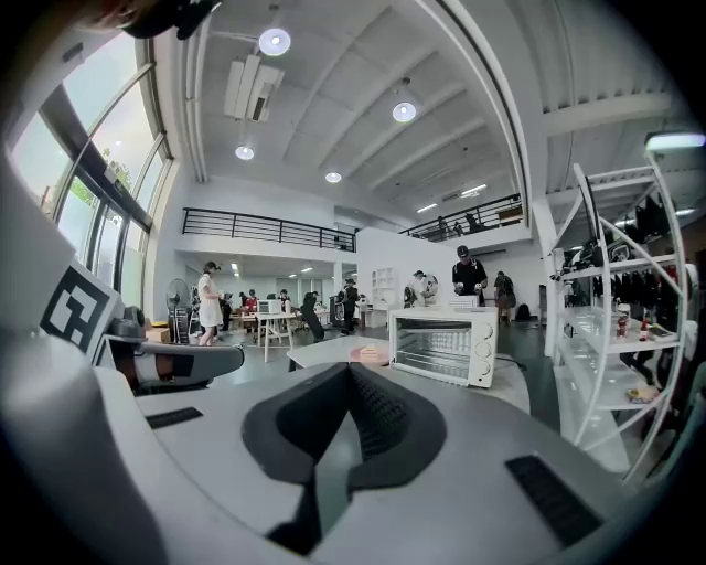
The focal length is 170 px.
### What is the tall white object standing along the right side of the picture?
It is a white shelving rack with various items on its shelves.

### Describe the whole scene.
A wide fisheye view shows a large, high-ceilinged room with round hanging lights, tall windows on the left and a railed upper level. Several people are standing around and working at tables in the background. Nearer the camera are a dark gripper, a table with a white toaster oven on it, and a white rack of items on the right.

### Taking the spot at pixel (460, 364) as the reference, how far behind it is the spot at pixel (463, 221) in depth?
around 416 centimeters

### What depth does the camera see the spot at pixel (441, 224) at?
around 527 centimeters

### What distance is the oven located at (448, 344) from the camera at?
around 74 centimeters

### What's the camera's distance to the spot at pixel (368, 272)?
around 567 centimeters

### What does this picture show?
It shows a fisheye view from a gripper facing a table with a toaster oven in a large, busy workspace.

